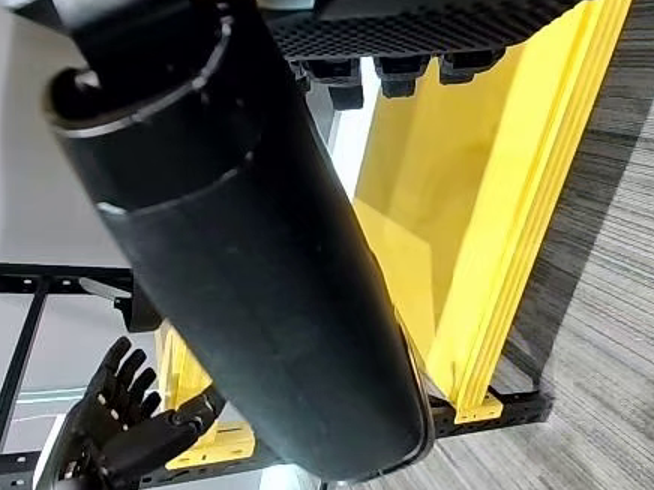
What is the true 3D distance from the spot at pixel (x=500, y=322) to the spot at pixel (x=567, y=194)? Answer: Just about 10.3 in.
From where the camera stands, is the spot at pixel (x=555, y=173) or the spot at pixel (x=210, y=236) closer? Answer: That's the spot at pixel (x=210, y=236).
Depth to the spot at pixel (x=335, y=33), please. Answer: The spot at pixel (x=335, y=33) sits about 2.7 in away.
